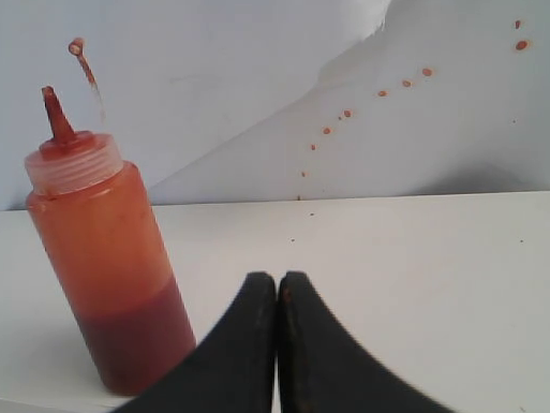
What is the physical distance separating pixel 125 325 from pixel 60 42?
14.62 inches

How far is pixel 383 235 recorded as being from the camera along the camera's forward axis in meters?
0.492

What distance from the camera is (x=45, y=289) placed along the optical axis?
52.8cm

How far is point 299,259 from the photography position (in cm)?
48.2

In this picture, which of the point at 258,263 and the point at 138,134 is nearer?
the point at 258,263

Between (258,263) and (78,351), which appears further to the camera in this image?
(258,263)

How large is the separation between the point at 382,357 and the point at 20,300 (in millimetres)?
359

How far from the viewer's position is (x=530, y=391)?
30.7 centimetres

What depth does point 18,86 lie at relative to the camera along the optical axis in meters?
0.623

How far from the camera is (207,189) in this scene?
627 millimetres

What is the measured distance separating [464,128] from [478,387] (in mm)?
271

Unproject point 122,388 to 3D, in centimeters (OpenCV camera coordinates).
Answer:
(-10.4, 12.4, 36.5)

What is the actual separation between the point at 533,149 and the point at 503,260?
139 millimetres

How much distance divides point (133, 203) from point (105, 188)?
0.021 m

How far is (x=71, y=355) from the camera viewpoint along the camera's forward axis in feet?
1.384

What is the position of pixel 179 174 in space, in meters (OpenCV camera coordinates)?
(-0.114, -0.038, 0.627)

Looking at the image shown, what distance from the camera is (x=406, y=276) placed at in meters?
0.428

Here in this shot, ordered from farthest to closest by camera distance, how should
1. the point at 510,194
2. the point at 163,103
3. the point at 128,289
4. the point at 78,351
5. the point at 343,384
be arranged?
the point at 163,103
the point at 510,194
the point at 78,351
the point at 128,289
the point at 343,384

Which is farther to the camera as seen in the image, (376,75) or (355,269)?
(376,75)

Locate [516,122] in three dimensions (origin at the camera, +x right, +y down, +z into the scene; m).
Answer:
(0.223, -0.078, 0.493)

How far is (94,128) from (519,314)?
0.486m

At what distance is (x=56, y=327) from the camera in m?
0.463

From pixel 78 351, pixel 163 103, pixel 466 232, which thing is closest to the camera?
pixel 78 351
